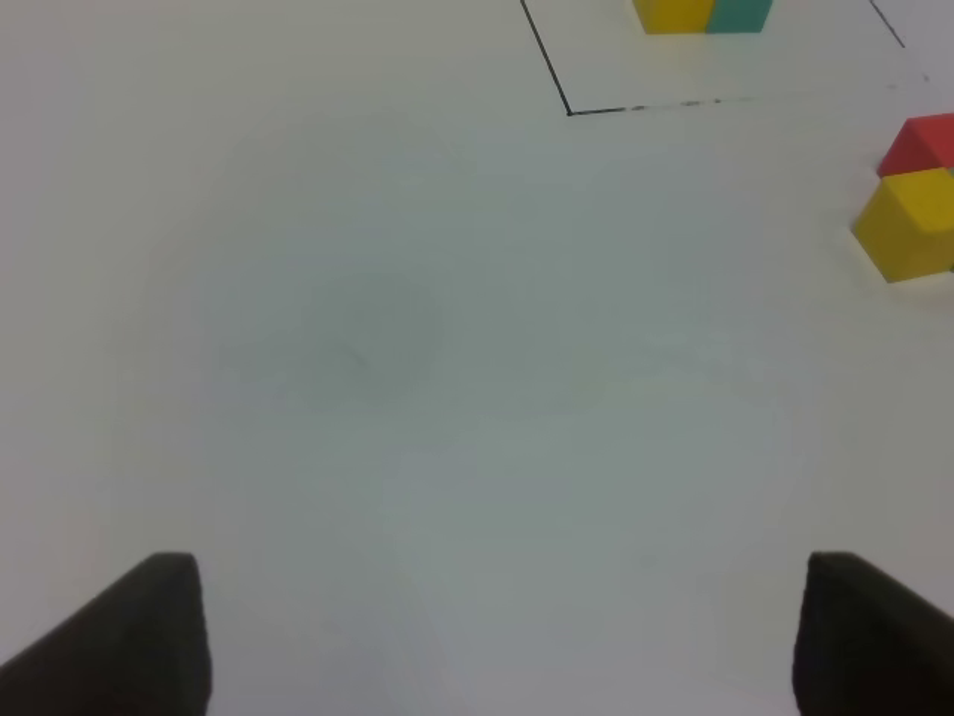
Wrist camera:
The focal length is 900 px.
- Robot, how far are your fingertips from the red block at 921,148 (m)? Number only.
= 0.43
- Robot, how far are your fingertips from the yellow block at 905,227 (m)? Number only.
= 0.39
